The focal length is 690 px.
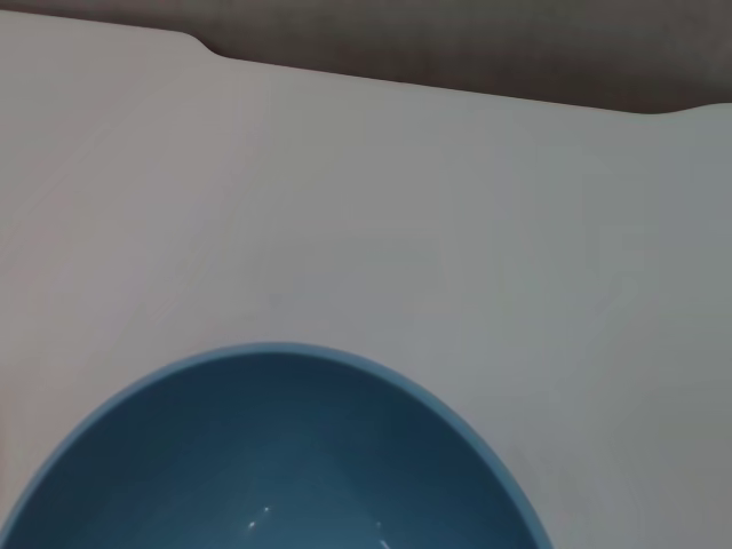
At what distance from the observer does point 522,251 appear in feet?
1.26

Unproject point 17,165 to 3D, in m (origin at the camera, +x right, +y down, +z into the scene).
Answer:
(-0.245, -0.076, 0.481)

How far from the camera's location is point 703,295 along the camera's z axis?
0.35 m

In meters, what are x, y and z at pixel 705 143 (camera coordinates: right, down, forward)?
(0.202, -0.081, 0.426)

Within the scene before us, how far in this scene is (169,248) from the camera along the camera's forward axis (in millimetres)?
412

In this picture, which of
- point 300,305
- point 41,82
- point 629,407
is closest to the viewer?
point 629,407

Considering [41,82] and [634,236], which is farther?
[41,82]

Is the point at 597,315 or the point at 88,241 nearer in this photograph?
the point at 597,315

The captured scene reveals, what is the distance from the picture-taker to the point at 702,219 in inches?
15.16

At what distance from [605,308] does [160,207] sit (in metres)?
0.27

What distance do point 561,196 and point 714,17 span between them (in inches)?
5.53

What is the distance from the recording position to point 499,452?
30.6 centimetres

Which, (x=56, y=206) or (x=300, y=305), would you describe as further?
(x=56, y=206)

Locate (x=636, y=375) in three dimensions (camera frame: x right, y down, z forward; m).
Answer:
(0.122, 0.046, 0.325)

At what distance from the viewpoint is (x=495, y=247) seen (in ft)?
1.27

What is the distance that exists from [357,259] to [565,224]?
119 mm

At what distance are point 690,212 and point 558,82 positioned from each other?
14.7 cm

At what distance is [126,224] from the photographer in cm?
43.0

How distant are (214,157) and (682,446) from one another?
32.9 centimetres

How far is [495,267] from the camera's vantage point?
377 millimetres

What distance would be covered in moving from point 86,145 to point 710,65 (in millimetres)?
417

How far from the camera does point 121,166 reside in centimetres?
46.9

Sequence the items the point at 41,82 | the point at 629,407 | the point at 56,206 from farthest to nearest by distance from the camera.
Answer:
the point at 41,82, the point at 56,206, the point at 629,407
